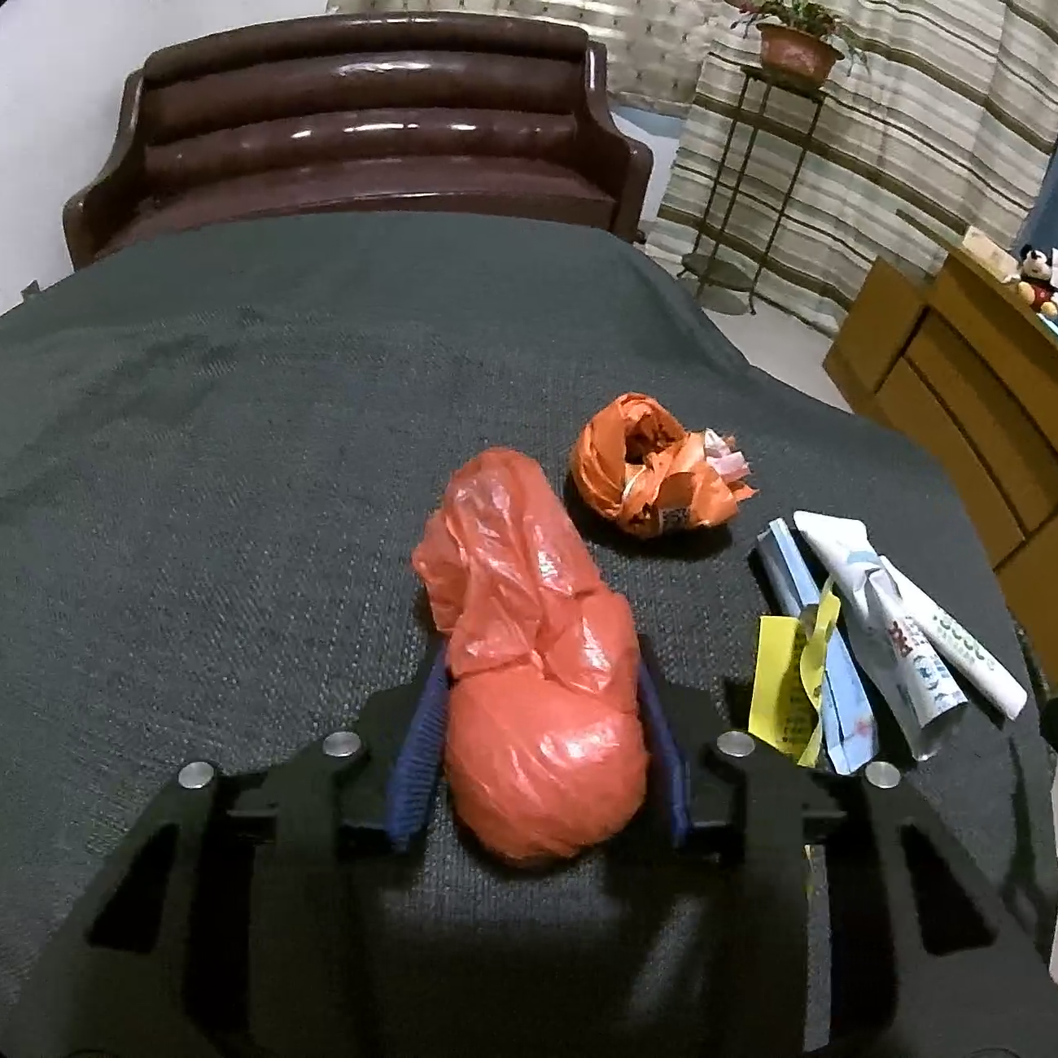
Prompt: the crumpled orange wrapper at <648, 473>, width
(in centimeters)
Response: 4 cm

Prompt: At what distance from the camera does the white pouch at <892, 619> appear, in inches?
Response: 5 in

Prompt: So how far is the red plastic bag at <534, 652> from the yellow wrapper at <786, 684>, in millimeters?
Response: 70 mm

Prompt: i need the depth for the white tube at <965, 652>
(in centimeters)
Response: 14 cm

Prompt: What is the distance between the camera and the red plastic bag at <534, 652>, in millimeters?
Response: 99 mm

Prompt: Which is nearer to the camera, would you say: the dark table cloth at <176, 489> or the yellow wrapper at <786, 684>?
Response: The yellow wrapper

